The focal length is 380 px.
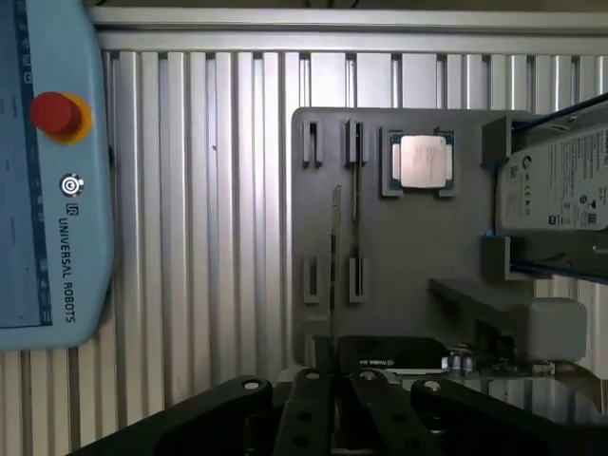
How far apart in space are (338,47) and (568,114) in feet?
0.60

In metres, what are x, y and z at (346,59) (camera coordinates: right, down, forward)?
(0.037, -0.150, 0.322)

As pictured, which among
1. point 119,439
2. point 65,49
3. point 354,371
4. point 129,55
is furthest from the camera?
point 129,55

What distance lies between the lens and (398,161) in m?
0.30

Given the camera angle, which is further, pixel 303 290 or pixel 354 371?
pixel 303 290

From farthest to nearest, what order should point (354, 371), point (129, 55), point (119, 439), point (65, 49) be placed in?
point (129, 55), point (65, 49), point (354, 371), point (119, 439)

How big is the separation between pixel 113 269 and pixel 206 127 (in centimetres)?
14.4

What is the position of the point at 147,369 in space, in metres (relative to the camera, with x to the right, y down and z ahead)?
(-0.133, 0.117, 0.318)

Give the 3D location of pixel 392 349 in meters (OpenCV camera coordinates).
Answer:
(0.062, 0.081, 0.260)

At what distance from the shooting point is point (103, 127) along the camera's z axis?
280 millimetres

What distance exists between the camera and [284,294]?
321 mm

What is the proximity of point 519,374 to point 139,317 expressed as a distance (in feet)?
0.96

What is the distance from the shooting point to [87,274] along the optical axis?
11.02 inches

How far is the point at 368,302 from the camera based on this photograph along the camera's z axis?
313 millimetres

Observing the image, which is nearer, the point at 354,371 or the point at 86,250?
the point at 354,371

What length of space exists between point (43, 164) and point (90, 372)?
17.5 centimetres

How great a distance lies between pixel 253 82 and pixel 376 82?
0.11 metres

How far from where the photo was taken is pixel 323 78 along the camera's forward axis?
1.045 feet

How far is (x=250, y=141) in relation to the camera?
31.9cm

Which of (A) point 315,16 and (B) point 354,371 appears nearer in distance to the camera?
(B) point 354,371

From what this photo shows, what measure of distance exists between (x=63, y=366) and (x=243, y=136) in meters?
0.25

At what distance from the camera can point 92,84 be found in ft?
0.90

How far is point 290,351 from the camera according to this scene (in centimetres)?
32.2
